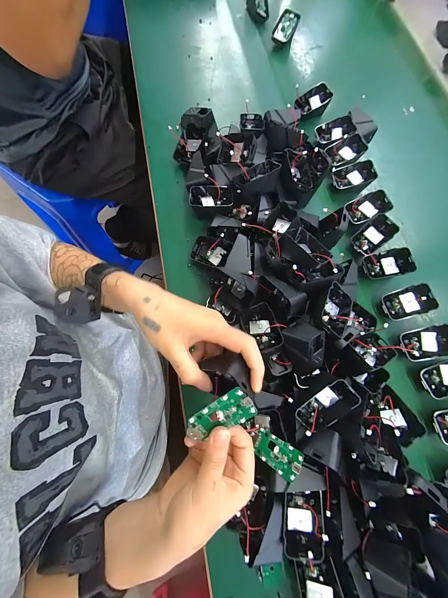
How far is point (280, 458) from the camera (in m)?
0.270
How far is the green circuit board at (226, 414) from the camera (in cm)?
20.6
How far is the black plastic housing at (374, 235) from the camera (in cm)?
38.6
